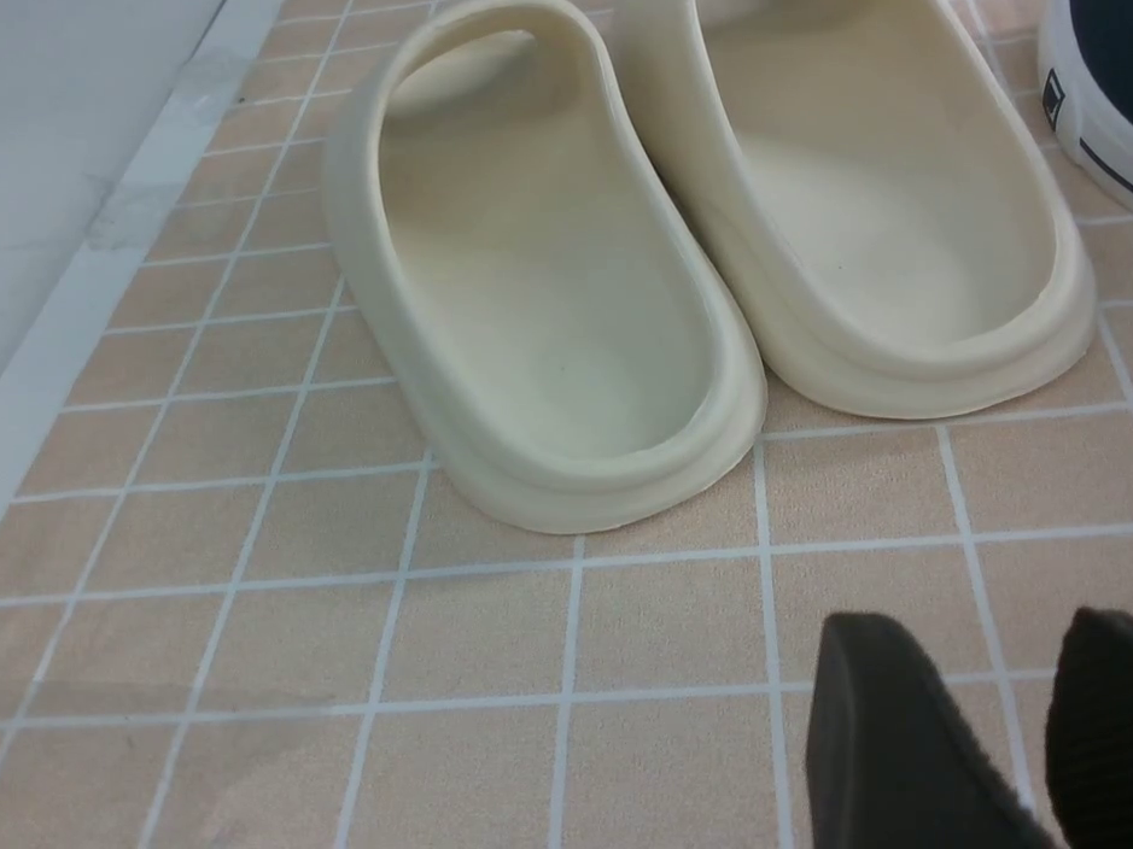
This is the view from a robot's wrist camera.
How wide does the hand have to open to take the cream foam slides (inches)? 4
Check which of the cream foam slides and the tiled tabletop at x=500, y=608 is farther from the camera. cream foam slides
